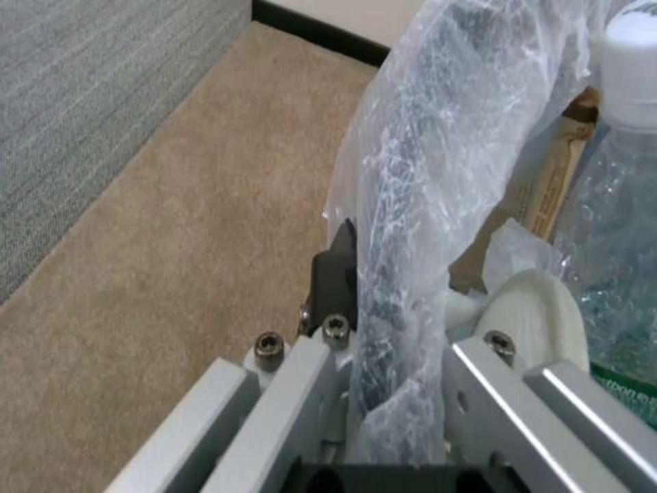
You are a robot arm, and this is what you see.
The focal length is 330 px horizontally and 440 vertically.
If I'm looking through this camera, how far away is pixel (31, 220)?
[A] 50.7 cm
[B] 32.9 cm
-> [A] 50.7 cm
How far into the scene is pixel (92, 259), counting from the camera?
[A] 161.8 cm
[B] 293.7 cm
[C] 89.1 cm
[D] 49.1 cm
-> [D] 49.1 cm
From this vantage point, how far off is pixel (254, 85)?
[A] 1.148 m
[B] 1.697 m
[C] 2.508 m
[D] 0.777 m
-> [D] 0.777 m
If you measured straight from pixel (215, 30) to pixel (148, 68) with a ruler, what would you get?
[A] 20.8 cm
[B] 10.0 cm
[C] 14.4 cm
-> [A] 20.8 cm
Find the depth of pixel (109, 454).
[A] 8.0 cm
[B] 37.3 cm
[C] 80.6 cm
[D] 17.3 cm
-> [B] 37.3 cm
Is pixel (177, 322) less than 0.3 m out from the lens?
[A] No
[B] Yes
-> [A] No
